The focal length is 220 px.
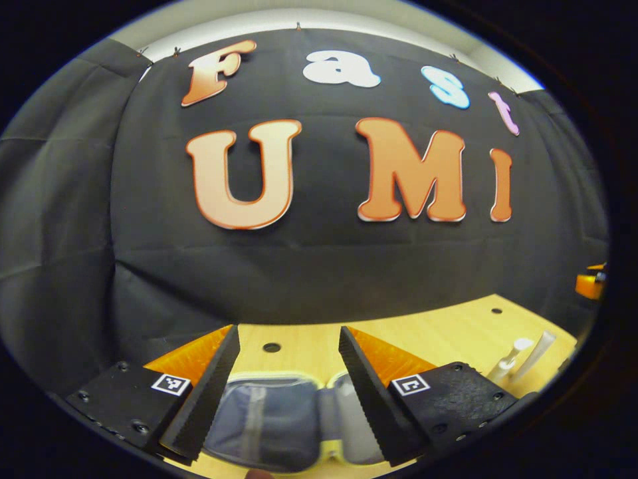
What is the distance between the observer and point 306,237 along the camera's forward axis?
21.92 inches

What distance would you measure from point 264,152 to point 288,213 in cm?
19.0

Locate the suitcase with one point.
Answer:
(274, 419)

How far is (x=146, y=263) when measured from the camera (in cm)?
49.2

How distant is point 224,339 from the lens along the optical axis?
11.3 centimetres

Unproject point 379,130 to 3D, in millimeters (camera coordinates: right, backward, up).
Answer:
(174, -494, 332)

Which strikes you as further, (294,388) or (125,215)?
(125,215)

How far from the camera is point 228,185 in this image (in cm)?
49.2

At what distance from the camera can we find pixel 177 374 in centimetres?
6.4

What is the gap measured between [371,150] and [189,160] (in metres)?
0.49

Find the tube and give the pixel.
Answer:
[537,347]

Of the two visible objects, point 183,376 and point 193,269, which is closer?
point 183,376

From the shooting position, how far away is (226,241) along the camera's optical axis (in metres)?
0.53

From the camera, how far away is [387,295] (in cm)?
62.8

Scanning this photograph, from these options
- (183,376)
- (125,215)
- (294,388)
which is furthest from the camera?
(125,215)

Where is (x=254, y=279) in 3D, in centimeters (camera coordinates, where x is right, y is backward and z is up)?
(-18.6, -58.5, -13.1)

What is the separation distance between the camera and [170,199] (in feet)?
1.55

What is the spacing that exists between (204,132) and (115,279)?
0.61 metres

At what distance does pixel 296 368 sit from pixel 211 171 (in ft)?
2.01

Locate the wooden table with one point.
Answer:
(450, 332)
